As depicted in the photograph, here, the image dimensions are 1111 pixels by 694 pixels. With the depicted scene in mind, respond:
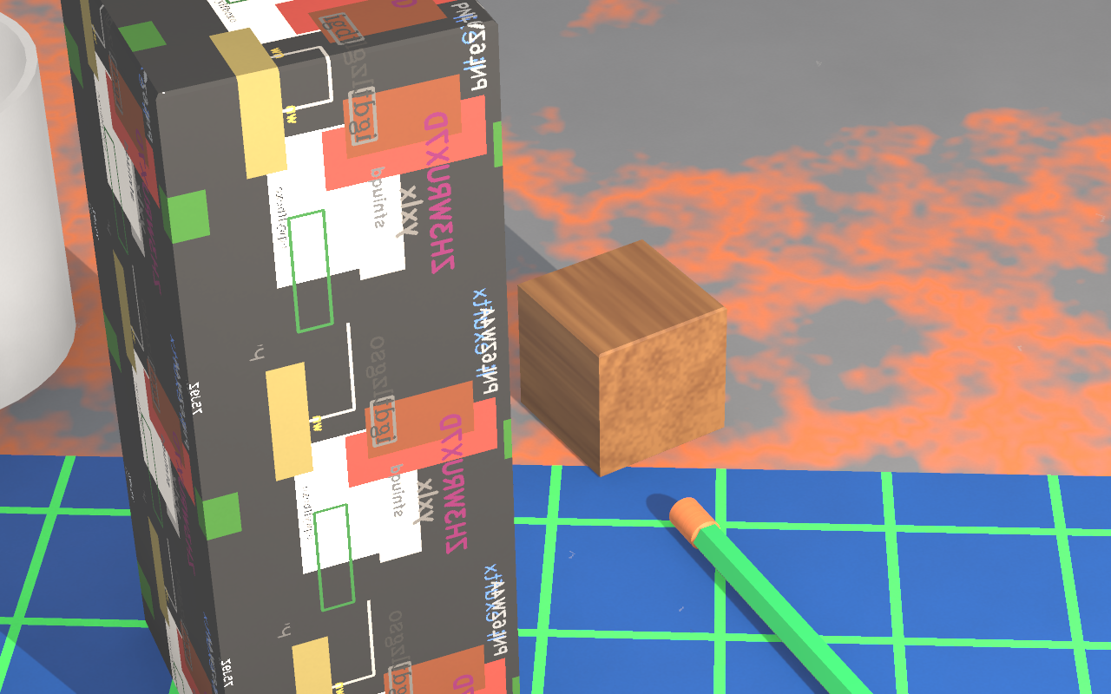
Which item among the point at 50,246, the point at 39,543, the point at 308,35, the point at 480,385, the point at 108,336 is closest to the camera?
the point at 308,35

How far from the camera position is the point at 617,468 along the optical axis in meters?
0.726

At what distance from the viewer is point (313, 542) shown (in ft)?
1.920

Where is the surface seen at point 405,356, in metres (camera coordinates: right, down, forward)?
(-0.031, 0.002, 0.568)

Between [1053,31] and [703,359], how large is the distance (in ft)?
0.845

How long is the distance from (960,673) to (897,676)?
0.015 metres

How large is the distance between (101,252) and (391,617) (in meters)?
0.104

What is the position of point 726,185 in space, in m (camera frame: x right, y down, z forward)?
(0.052, -0.050, 0.843)

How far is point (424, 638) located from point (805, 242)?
0.247 meters

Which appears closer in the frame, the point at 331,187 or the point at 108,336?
the point at 331,187

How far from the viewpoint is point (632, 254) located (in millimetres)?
739

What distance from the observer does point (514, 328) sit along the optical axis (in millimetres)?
782

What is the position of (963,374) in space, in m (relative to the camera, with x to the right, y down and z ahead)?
(0.113, 0.008, 0.760)

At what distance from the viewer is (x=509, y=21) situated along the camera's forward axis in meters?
0.931

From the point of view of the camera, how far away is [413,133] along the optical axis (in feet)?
1.768

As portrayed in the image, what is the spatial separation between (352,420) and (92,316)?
0.238 m

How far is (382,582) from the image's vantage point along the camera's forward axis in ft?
1.966

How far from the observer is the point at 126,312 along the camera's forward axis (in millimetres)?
597

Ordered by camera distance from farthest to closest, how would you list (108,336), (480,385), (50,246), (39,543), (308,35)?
(50,246)
(39,543)
(108,336)
(480,385)
(308,35)

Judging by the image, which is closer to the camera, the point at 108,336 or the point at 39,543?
the point at 108,336

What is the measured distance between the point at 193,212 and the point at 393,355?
2.34 inches

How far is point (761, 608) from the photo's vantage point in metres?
0.672

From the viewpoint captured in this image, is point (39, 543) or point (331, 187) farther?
point (39, 543)
